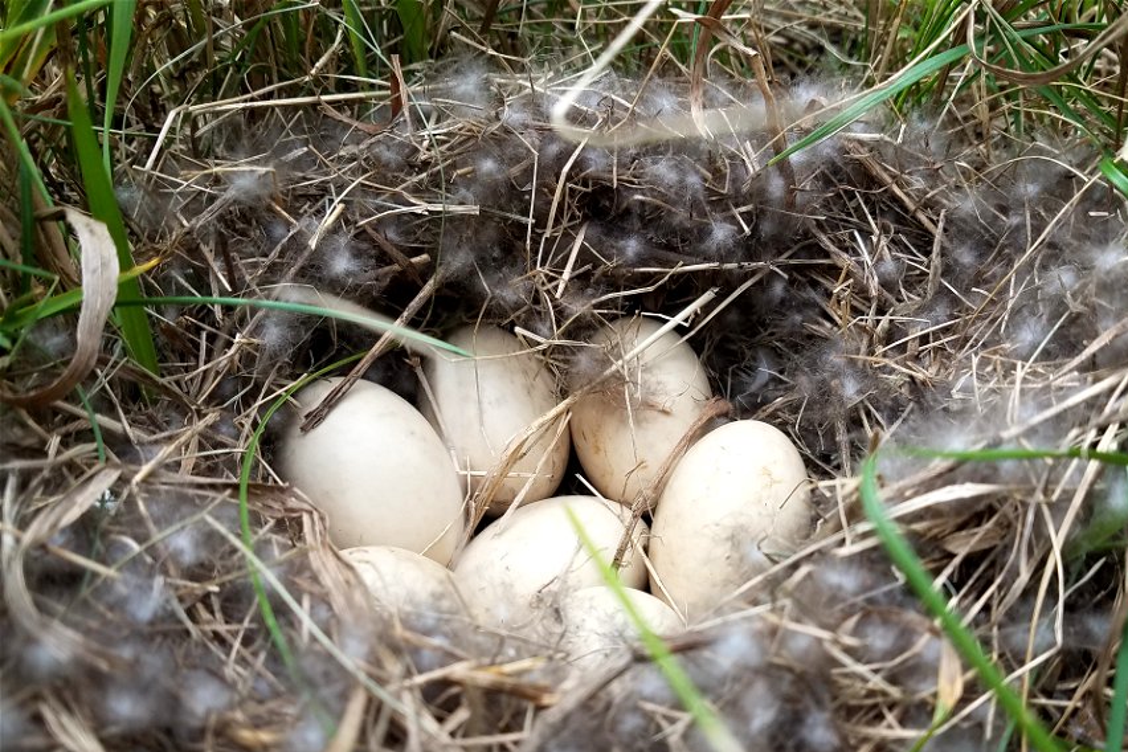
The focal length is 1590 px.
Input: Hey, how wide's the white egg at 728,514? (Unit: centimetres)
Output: roughly 3.7 centimetres
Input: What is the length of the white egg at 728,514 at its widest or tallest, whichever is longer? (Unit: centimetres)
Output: roughly 5.3 centimetres
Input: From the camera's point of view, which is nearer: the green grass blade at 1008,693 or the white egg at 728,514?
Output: the green grass blade
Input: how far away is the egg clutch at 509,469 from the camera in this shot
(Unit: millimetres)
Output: roughly 455 millimetres
